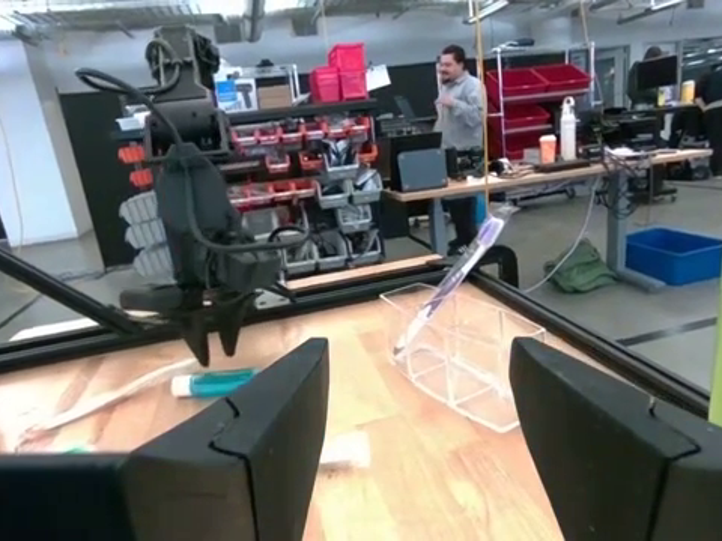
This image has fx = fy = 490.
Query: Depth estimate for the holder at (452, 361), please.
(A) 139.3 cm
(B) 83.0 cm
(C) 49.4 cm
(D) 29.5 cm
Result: C
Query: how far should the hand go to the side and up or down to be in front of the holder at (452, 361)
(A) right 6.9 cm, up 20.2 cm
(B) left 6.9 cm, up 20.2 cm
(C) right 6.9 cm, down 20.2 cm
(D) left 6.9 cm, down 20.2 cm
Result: C
